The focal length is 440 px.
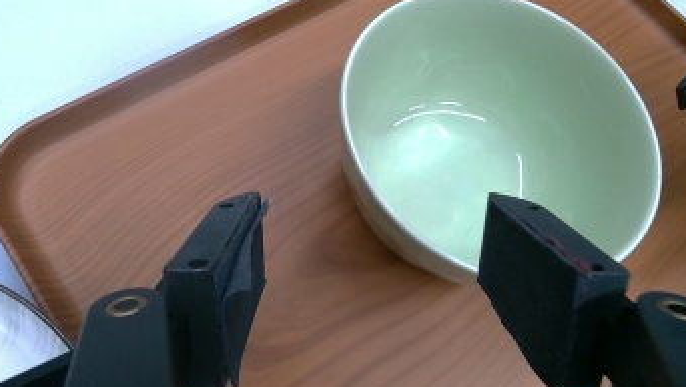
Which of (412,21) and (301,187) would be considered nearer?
(412,21)

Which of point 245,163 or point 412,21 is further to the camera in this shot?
point 245,163

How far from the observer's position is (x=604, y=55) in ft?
0.587

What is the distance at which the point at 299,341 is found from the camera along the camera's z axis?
0.178 m

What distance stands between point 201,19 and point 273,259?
137 millimetres

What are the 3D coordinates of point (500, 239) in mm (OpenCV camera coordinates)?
(34, 10, 95)

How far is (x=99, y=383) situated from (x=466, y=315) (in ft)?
0.560

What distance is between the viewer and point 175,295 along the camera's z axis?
70 millimetres

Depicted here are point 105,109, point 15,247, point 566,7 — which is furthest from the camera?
point 566,7

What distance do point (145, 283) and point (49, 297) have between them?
0.111ft

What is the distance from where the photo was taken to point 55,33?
211 mm

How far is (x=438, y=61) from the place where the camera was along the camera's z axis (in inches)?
8.02

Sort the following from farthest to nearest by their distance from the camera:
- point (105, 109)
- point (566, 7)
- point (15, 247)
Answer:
point (566, 7) → point (105, 109) → point (15, 247)

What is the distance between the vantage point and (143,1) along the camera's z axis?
0.752ft

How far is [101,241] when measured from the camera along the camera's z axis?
0.177m

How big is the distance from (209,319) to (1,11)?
0.230 metres

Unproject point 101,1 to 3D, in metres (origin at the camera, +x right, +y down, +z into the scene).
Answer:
(-0.126, -0.100, 0.224)

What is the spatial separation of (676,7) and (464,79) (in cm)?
21.6

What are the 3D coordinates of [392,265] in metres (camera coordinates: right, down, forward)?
(0.022, 0.033, 0.198)

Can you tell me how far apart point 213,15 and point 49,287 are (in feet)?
0.515

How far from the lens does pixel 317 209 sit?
202 millimetres

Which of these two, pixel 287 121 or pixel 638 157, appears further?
pixel 287 121

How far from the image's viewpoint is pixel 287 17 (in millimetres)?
235
